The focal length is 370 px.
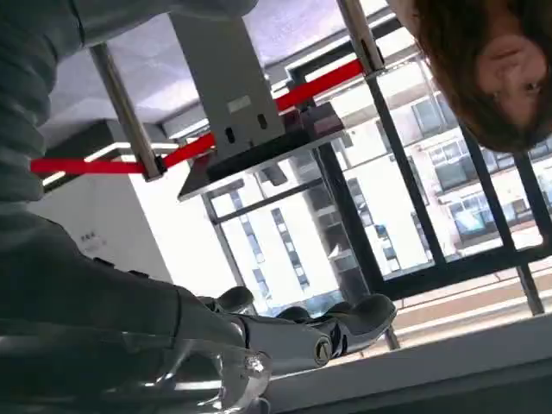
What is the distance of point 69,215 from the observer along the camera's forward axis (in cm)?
319.7

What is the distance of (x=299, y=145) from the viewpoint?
1009 mm

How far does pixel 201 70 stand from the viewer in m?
1.088

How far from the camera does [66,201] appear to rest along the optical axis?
3.190m

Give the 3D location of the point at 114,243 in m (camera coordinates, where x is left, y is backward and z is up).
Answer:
(1.322, -3.118, -0.302)

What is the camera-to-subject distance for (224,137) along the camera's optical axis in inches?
42.14

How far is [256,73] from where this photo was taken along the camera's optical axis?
1.059 metres

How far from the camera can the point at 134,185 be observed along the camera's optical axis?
300.7 centimetres

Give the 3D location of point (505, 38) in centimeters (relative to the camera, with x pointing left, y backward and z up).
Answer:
(-43.1, -67.5, 31.7)

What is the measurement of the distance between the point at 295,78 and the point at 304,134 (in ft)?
8.226

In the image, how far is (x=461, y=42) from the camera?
0.720 meters

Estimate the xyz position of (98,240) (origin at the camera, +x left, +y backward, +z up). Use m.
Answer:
(1.465, -3.153, -0.276)

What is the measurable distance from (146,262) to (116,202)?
1.789ft

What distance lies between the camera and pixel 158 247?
3.008 m
